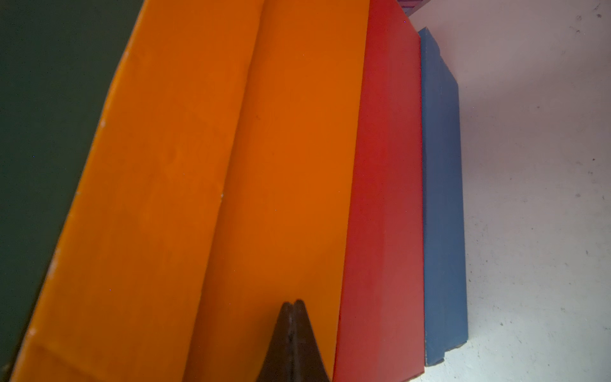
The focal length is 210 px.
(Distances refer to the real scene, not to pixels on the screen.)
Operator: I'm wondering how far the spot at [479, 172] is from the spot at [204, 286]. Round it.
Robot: Approximately 35 cm.
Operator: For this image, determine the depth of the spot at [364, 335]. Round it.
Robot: Approximately 13 cm.
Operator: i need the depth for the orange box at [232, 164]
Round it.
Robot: Approximately 9 cm.
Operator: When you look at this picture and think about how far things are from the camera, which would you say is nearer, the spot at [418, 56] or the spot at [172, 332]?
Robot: The spot at [172, 332].
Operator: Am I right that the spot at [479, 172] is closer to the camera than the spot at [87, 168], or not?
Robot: No.
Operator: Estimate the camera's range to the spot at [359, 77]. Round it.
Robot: Approximately 15 cm.
